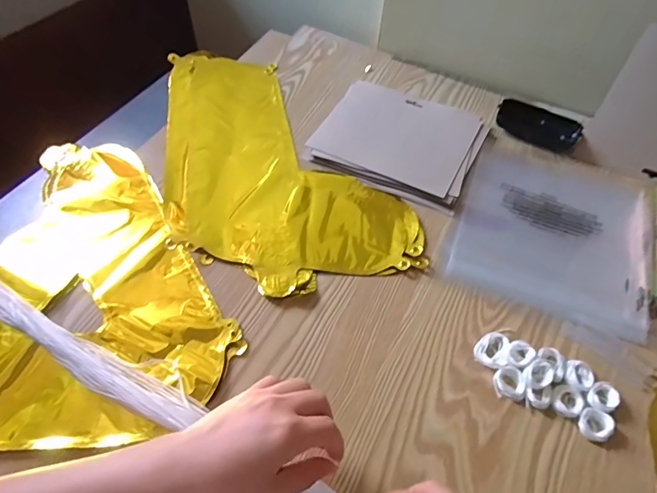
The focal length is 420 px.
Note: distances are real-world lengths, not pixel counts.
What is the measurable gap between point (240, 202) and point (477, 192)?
29.5 cm

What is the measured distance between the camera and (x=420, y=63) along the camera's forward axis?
2.361 feet

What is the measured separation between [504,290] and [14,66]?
0.951m

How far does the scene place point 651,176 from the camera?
1.864 ft

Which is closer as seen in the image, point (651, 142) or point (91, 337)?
point (91, 337)

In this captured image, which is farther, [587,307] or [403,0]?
[403,0]

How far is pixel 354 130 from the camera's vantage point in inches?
23.42

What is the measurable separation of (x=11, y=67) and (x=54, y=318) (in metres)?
0.658

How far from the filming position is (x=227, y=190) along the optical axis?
1.714 feet

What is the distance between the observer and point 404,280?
46.0cm

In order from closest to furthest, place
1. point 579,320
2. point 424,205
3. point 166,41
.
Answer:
point 579,320
point 424,205
point 166,41

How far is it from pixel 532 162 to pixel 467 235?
0.594 ft

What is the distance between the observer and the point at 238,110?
2.026 ft

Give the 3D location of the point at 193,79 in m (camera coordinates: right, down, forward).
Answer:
(-0.204, -0.250, 0.637)

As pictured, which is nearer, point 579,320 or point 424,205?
point 579,320

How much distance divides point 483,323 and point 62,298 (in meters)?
0.433

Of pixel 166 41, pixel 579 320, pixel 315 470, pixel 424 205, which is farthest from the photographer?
pixel 166 41

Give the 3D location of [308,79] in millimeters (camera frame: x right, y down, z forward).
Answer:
(-32, -266, 680)

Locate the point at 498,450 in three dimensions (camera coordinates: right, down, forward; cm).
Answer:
(14.5, 17.5, 36.2)

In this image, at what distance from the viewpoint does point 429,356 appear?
41.0 centimetres

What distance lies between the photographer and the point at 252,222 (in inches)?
19.50

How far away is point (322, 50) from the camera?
720 mm

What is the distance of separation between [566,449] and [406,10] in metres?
0.632
